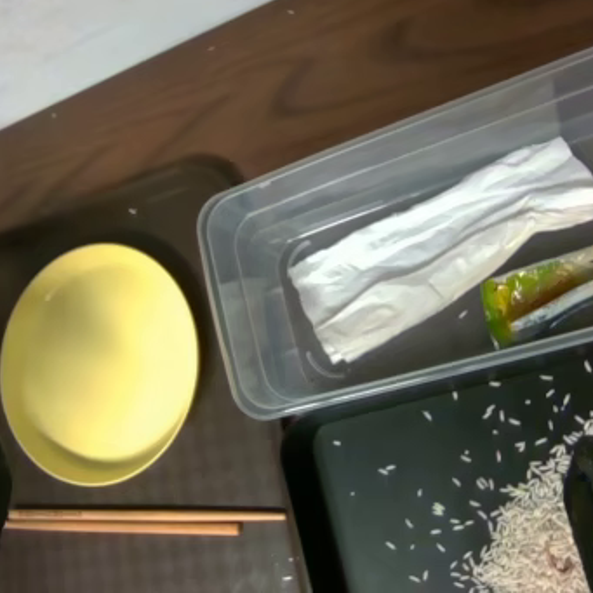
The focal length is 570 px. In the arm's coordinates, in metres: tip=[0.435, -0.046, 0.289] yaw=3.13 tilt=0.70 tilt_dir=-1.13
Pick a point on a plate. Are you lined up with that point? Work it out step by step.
Plate: at (101, 352)
Where the gripper would land if lowered straight down: (438, 412)
Offset right in the image ≈ -0.262 m
Offset up in the image ≈ 0.041 m
Image right, in the arm's axes = (cos(yaw), sin(yaw)) = (cos(3.13), sin(3.13)) = (-1.000, 0.012)
Image up, in the arm's axes = (-sin(yaw), cos(yaw)) = (-0.012, -1.000)
Move = offset right × image right + offset up × image up = -0.262 × (-1.000, 0.012) + 0.041 × (-0.012, -1.000) = (0.262, -0.044) m
Target = tip + move = (0.435, -0.046) + (0.262, -0.044) = (0.697, -0.090) m
Length of the move = √(0.262² + (-0.044)²) = 0.266 m
Lined up (within 0.02 m)? 0.266 ≥ 0.02, so no
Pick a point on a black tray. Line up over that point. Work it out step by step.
Black tray: at (367, 435)
Where the gripper would land if lowered straight down: (438, 412)
Offset right in the image ≈ -0.047 m
Offset up in the image ≈ -0.016 m
Image right, in the arm's axes = (cos(yaw), sin(yaw)) = (cos(3.13), sin(3.13)) = (-1.000, 0.012)
Image up, in the arm's axes = (-sin(yaw), cos(yaw)) = (-0.012, -1.000)
Move = offset right × image right + offset up × image up = -0.047 × (-1.000, 0.012) + (-0.016) × (-0.012, -1.000) = (0.047, 0.015) m
Target = tip + move = (0.435, -0.046) + (0.047, 0.015) = (0.482, -0.031) m
Length of the move = √(0.047² + 0.015²) = 0.049 m
Lined up before the move (within 0.02 m)? 0.049 ≥ 0.02, so no
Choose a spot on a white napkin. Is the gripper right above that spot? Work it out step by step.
White napkin: at (376, 282)
Where the gripper would land if lowered straight down: (438, 412)
Offset right in the image ≈ -0.035 m
Offset up in the image ≈ 0.085 m
Image right, in the arm's axes = (cos(yaw), sin(yaw)) = (cos(3.13), sin(3.13)) = (-1.000, 0.012)
Image up, in the arm's axes = (-sin(yaw), cos(yaw)) = (-0.012, -1.000)
Move = offset right × image right + offset up × image up = -0.035 × (-1.000, 0.012) + 0.085 × (-0.012, -1.000) = (0.034, -0.085) m
Target = tip + move = (0.435, -0.046) + (0.034, -0.085) = (0.469, -0.131) m
Length of the move = √(0.034² + (-0.085)²) = 0.092 m
Lined up (within 0.02 m)? 0.092 ≥ 0.02, so no
